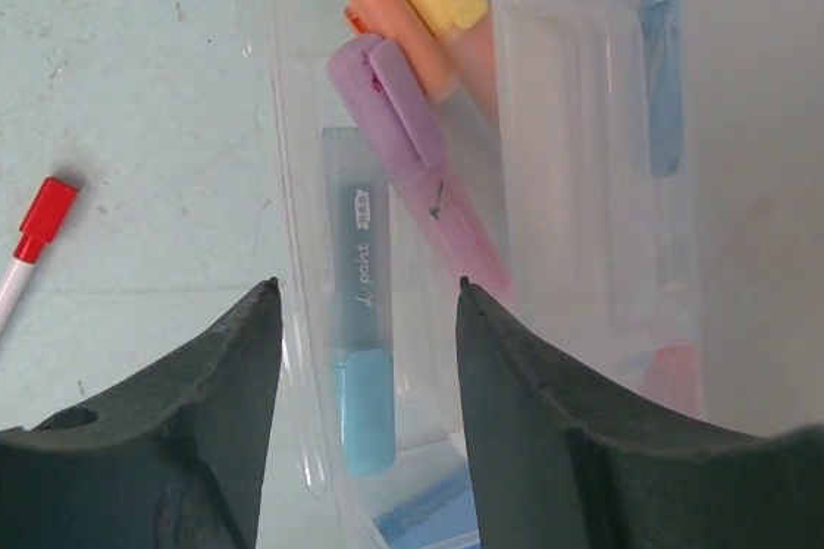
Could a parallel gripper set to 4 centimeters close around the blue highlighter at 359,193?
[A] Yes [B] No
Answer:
[A]
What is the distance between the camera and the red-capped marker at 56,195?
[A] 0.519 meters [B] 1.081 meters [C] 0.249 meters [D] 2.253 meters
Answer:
[C]
